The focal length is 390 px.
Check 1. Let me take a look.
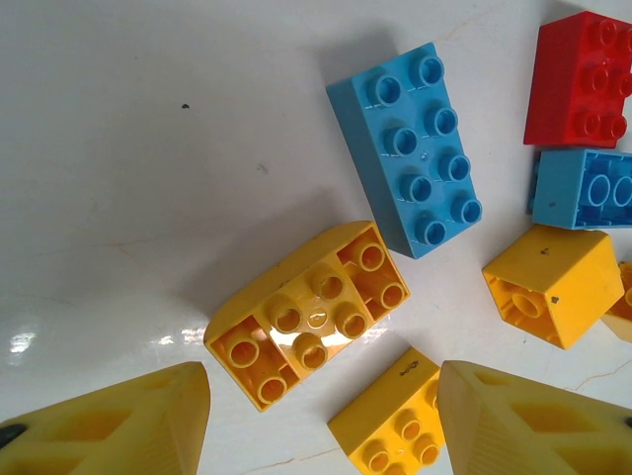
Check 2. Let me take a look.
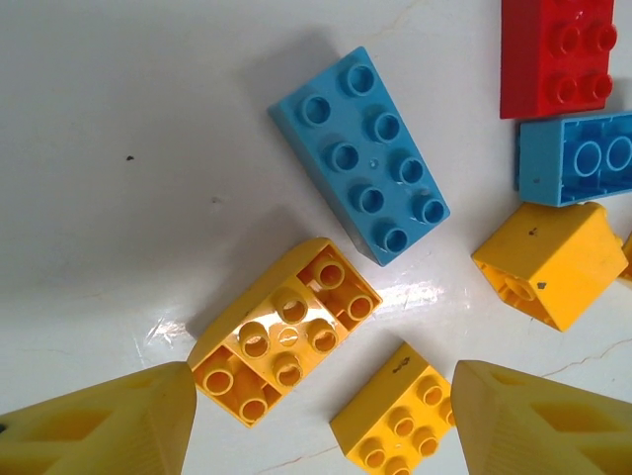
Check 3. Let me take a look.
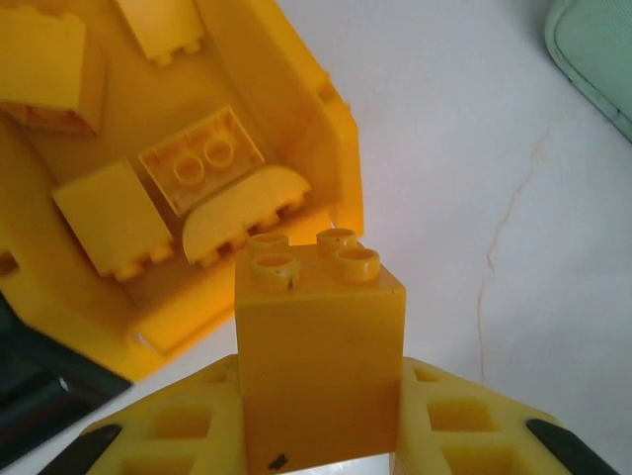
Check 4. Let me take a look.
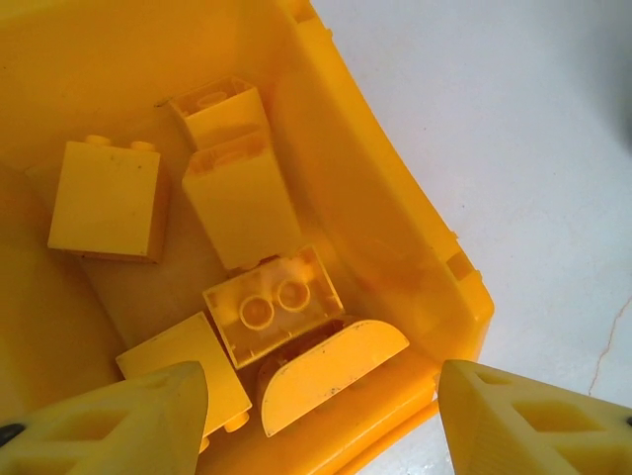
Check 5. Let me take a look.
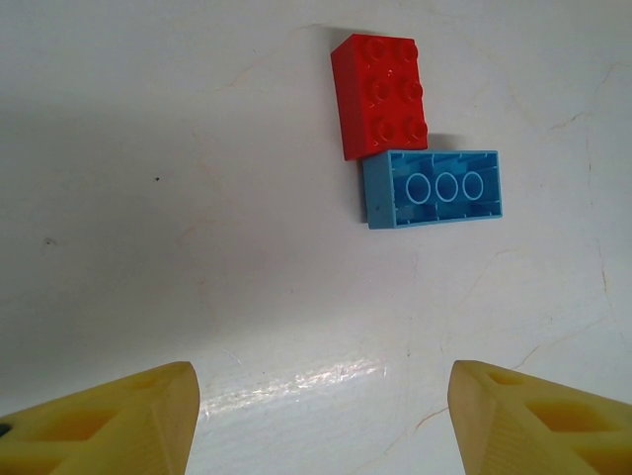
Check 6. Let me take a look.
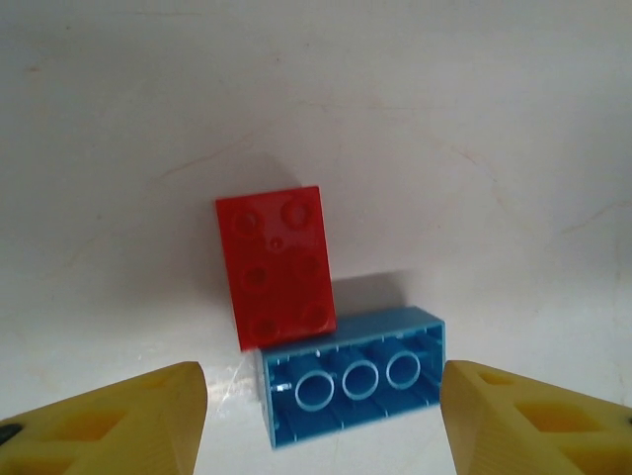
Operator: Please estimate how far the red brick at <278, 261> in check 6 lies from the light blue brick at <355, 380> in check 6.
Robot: 5.0 centimetres
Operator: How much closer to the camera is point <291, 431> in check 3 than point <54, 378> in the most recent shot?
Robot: 4.8 centimetres
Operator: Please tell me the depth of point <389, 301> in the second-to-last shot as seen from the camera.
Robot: 18.1 centimetres
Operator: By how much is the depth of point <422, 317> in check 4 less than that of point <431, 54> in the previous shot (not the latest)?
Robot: 5.3 centimetres
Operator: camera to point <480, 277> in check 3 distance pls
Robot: 23.4 centimetres
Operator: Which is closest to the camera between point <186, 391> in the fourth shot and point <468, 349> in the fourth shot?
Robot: Point <186, 391> in the fourth shot
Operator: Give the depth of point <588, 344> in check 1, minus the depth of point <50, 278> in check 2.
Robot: 8.9 centimetres
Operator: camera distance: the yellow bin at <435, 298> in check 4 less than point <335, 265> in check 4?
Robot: Yes
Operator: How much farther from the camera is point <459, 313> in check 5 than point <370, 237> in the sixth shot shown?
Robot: 5.2 centimetres
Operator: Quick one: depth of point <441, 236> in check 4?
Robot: 11.4 centimetres
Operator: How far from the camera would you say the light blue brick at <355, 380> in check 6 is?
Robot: 13.1 centimetres
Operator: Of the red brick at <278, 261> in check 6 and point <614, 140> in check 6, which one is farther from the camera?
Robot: Point <614, 140> in check 6
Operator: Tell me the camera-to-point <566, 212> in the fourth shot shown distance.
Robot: 21.5 centimetres
